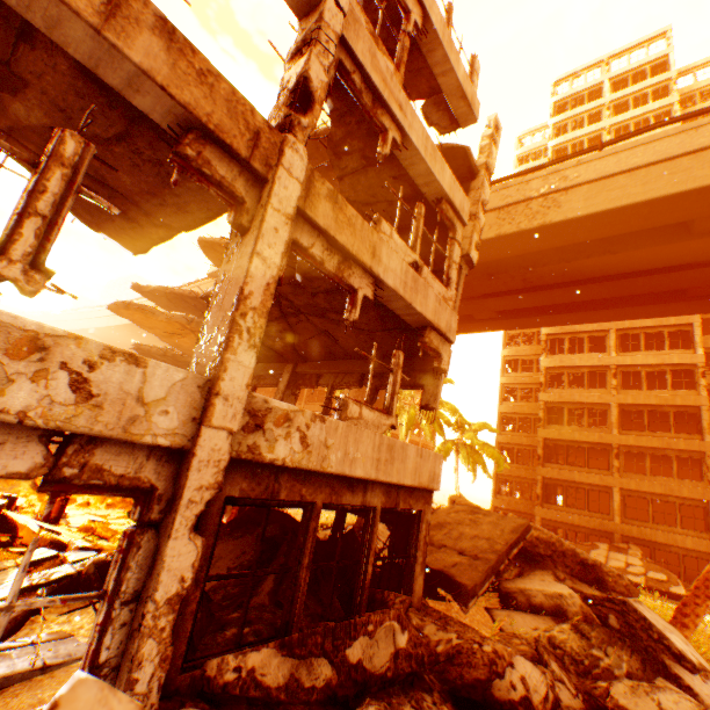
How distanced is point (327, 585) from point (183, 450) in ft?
12.7

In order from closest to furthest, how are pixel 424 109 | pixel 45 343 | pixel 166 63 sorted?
pixel 45 343, pixel 166 63, pixel 424 109

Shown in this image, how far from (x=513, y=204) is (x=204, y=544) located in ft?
65.3

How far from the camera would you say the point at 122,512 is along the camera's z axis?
11335 millimetres

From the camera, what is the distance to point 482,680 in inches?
164

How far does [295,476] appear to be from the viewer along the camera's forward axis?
4.47m

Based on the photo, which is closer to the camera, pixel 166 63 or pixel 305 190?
pixel 166 63

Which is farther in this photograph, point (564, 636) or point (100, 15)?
point (564, 636)

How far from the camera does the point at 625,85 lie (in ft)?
124

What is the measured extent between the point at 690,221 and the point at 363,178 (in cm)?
1647

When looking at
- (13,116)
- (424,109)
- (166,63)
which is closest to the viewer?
(166,63)

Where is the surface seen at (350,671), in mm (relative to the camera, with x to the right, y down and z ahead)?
(-45, 3232, 3784)

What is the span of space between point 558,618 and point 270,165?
34.6 ft

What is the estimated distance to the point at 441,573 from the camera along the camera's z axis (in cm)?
812

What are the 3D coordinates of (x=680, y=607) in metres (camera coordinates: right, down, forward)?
(7.14, 5.55, 8.26)

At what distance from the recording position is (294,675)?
3677 mm

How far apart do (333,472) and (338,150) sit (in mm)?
6344

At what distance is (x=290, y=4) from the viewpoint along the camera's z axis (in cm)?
513

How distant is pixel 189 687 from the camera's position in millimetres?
3358

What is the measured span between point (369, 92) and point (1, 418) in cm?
653

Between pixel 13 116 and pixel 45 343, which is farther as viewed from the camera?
pixel 13 116

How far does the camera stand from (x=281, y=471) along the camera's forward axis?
4302mm

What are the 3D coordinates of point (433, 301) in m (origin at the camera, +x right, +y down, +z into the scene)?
(1.52, -1.05, 7.28)
